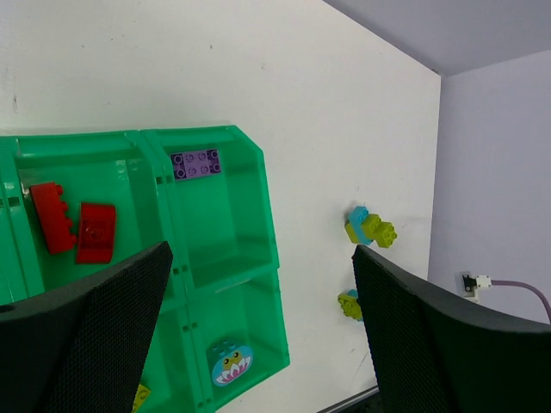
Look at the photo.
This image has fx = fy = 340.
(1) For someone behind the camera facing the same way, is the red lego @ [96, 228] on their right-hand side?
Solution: No.
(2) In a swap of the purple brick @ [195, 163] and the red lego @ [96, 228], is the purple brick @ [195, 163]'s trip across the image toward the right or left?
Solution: Left.
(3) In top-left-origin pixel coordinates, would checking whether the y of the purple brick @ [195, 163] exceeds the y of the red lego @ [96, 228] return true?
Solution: No.
